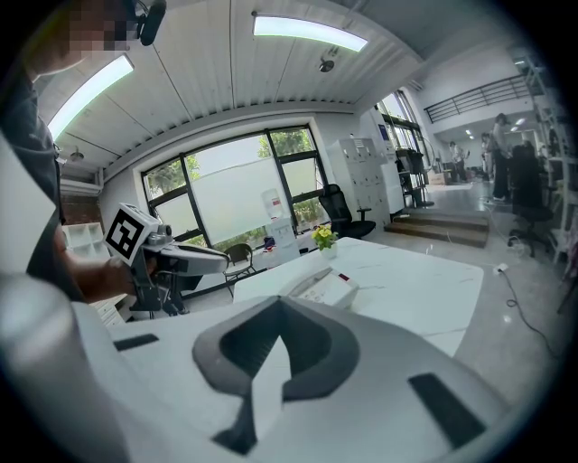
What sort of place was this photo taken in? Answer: a bright workshop or office
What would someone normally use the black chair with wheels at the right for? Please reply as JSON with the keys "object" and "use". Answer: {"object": "office chair", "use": "sitting on while working"}
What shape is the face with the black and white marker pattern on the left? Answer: square
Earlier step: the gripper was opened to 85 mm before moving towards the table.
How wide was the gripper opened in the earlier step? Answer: 85 mm
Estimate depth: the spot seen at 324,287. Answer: 0.35 m.
